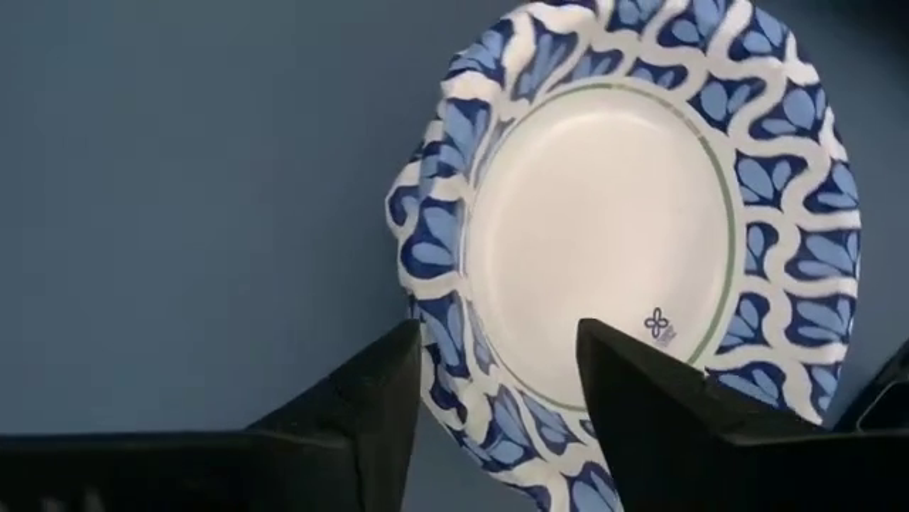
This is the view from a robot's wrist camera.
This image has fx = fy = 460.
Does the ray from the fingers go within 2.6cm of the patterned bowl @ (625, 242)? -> no
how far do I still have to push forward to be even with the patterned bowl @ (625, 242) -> 7.9cm
